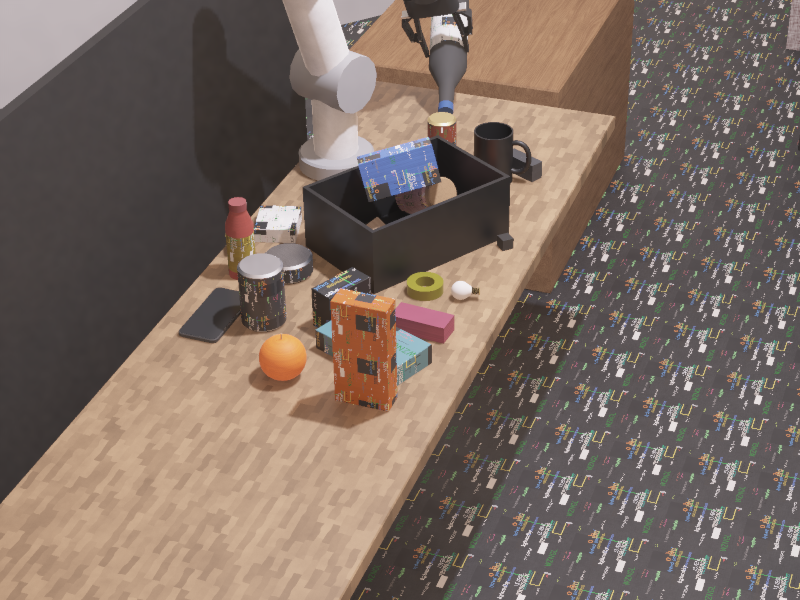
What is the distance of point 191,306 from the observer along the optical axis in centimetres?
274.7

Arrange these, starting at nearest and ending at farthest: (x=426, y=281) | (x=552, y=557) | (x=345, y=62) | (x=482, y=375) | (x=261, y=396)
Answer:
1. (x=261, y=396)
2. (x=426, y=281)
3. (x=345, y=62)
4. (x=552, y=557)
5. (x=482, y=375)

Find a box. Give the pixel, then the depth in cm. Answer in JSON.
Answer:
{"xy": [277, 224], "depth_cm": 291.2}

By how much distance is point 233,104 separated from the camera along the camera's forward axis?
3.212 m

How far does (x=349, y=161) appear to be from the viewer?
3087 millimetres

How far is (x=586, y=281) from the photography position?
3.998 m

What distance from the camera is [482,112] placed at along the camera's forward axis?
10.907ft

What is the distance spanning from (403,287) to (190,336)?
14.74 inches

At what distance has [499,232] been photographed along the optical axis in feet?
9.517

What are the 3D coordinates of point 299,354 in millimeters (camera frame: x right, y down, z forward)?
(-155, 84, 2536)

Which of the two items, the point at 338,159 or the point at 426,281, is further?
the point at 338,159

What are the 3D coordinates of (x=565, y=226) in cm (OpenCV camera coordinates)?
(39.9, -17.7, 397.2)

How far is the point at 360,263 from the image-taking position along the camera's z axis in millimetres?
2769

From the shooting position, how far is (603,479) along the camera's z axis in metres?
3.372

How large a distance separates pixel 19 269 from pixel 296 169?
722 mm

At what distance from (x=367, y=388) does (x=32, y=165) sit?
626 mm

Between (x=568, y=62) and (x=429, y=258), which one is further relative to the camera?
(x=568, y=62)

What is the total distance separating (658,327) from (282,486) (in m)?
1.676

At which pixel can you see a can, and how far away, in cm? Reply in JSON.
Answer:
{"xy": [294, 261], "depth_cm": 279.4}
